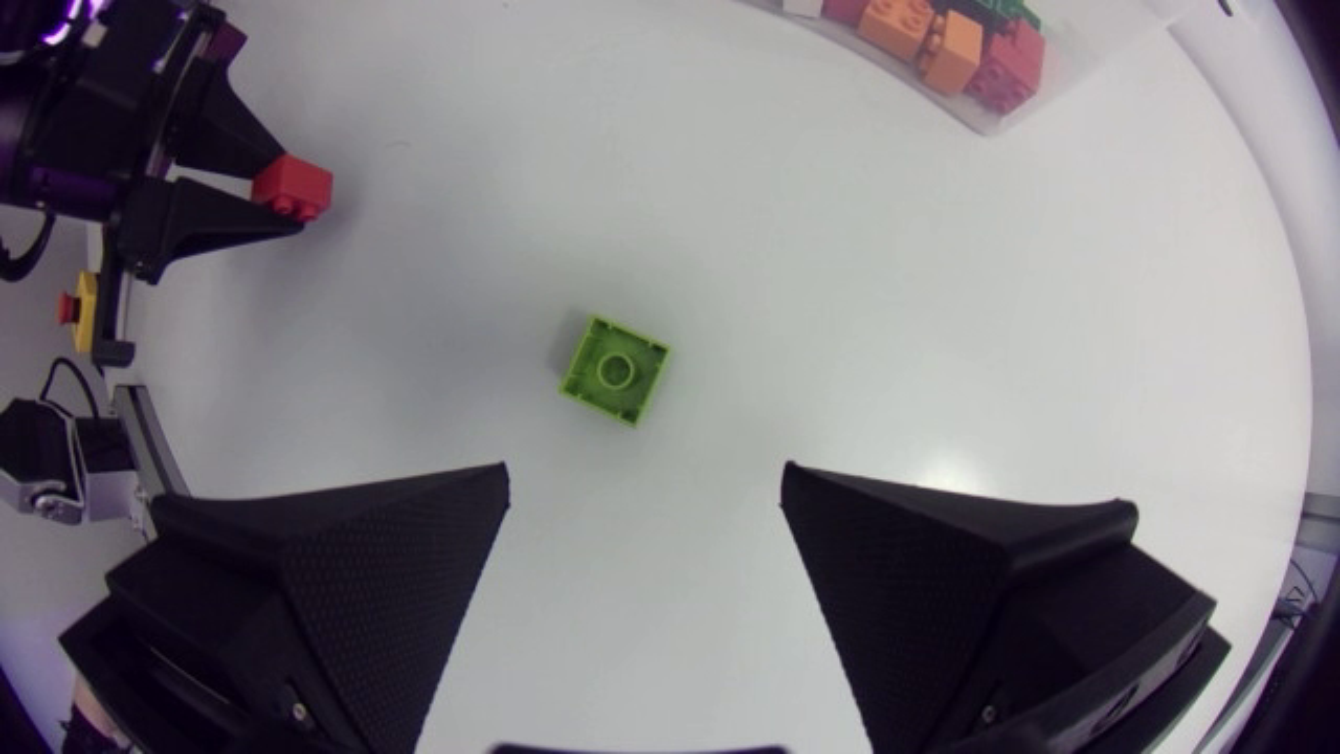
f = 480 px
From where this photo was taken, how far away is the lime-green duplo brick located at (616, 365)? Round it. Roughly 18 centimetres.
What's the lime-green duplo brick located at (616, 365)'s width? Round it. Approximately 3 centimetres.
